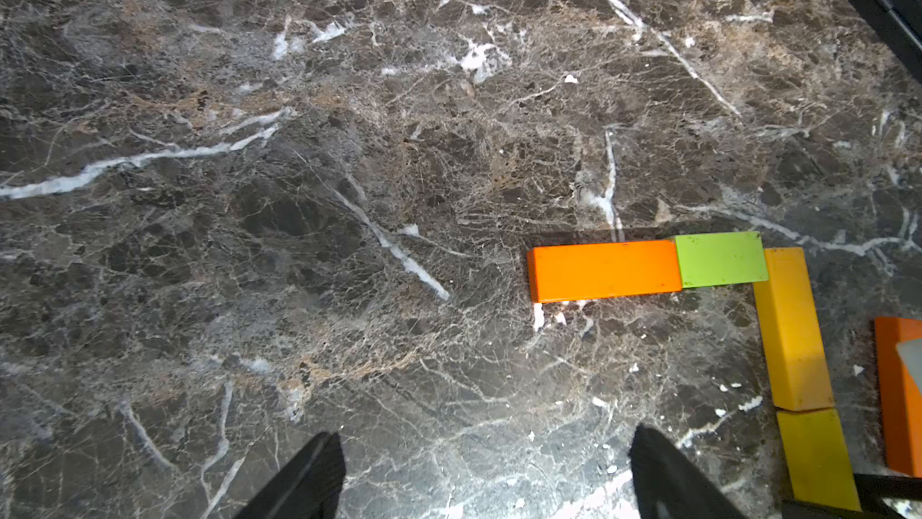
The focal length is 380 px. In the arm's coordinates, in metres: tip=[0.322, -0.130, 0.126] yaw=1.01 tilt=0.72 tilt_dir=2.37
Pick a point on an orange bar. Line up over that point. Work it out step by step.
Orange bar: pixel (600, 269)
Going straight down, the gripper lands at: (445, 384)
Offset right in the picture ≈ 0.086 m
Offset up in the picture ≈ 0.057 m
Picture right, in the arm's axes = (cos(yaw), sin(yaw)) = (cos(1.01), sin(1.01)) = (0.532, 0.847)
Picture up, in the arm's axes = (-sin(yaw), cos(yaw)) = (-0.847, 0.532)
Move = offset right × picture right + offset up × picture up = 0.086 × (0.532, 0.847) + 0.057 × (-0.847, 0.532) = (-0.003, 0.103) m
Goal = tip + move = (0.322, -0.130) + (-0.003, 0.103) = (0.319, -0.027) m
Length of the move = √((-0.003)² + 0.103²) = 0.103 m
Lined up to begin with (within 0.02 m)? 0.103 ≥ 0.02, so no
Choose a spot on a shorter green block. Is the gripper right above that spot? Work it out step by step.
Shorter green block: pixel (719, 258)
Going straight down, the gripper lands at: (445, 384)
Offset right in the picture ≈ 0.164 m
Offset up in the picture ≈ 0.065 m
Picture right, in the arm's axes = (cos(yaw), sin(yaw)) = (cos(1.01), sin(1.01)) = (0.532, 0.847)
Picture up, in the arm's axes = (-sin(yaw), cos(yaw)) = (-0.847, 0.532)
Move = offset right × picture right + offset up × picture up = 0.164 × (0.532, 0.847) + 0.065 × (-0.847, 0.532) = (0.032, 0.173) m
Goal = tip + move = (0.322, -0.130) + (0.032, 0.173) = (0.354, 0.043) m
Length of the move = √(0.032² + 0.173²) = 0.176 m
Lined up (within 0.02 m)? 0.176 ≥ 0.02, so no
